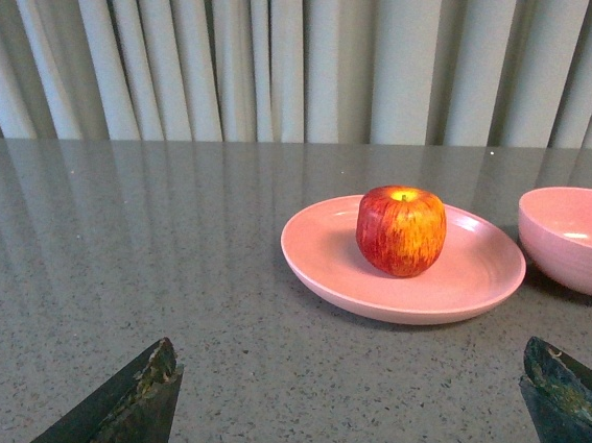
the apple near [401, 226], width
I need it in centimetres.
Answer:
6 centimeters
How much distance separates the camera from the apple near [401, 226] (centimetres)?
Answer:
29 centimeters
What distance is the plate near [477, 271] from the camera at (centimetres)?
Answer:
34 centimeters
